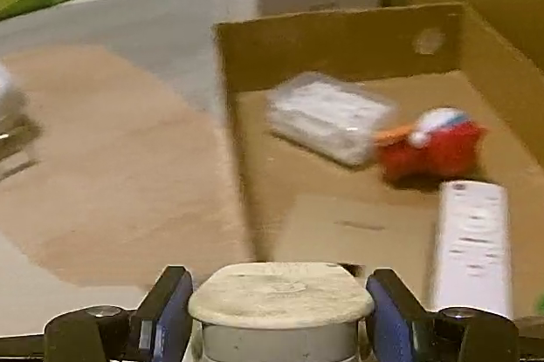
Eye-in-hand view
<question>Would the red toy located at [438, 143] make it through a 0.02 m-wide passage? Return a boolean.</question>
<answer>False</answer>
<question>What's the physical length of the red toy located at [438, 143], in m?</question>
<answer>0.065 m</answer>
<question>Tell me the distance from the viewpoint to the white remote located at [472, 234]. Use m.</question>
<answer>0.353 m</answer>
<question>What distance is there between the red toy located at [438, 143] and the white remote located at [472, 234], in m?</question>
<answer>0.066 m</answer>
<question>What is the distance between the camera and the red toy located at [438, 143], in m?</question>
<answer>0.395 m</answer>
